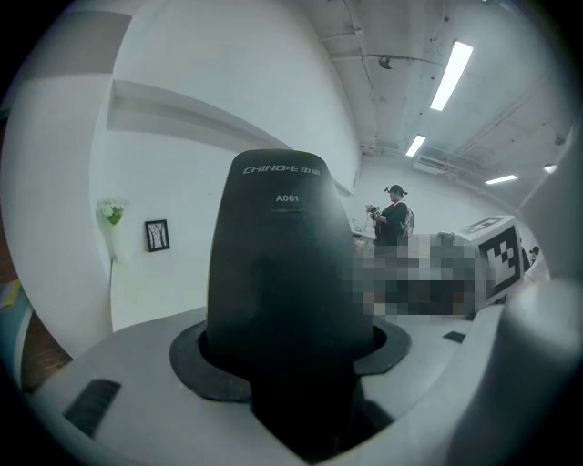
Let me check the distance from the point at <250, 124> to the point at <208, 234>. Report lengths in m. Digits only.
0.72
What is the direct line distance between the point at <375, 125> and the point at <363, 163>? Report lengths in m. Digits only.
1.90
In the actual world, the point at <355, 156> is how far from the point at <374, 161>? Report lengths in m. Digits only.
1.30
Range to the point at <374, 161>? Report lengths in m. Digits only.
3.95
